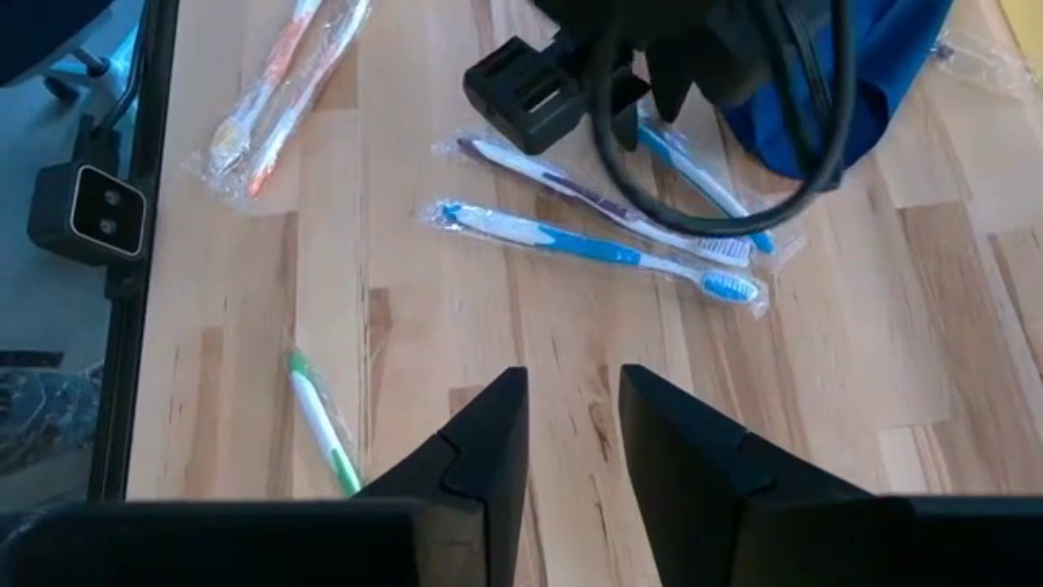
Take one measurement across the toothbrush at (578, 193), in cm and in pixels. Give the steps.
Actual span: about 18.5 cm
Edge pixels: (460, 147), (749, 260)
Apparent span = sqrt((749 - 460)^2 + (260 - 147)^2) = 310 px
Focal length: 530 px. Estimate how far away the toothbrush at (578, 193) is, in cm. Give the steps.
Distance from the camera = focal length * actual span / apparent span = 530 * 18.5 / 310 = 31.6 cm
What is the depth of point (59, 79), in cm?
131.2
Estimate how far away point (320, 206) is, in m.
0.327
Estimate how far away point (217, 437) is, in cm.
29.1
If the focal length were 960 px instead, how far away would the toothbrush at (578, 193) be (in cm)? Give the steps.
Distance from the camera = focal length * actual span / apparent span = 960 * 18.5 / 310 = 57.3 cm
